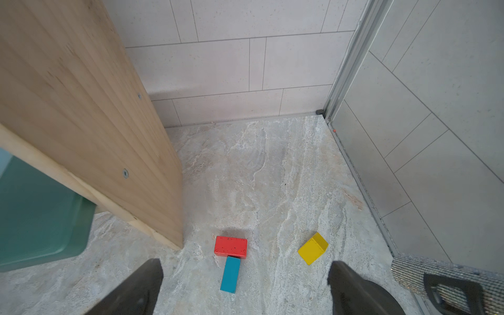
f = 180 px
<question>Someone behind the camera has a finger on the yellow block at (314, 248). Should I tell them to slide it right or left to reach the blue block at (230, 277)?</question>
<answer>left</answer>
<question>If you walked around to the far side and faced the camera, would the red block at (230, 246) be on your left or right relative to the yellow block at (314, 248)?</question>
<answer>right</answer>
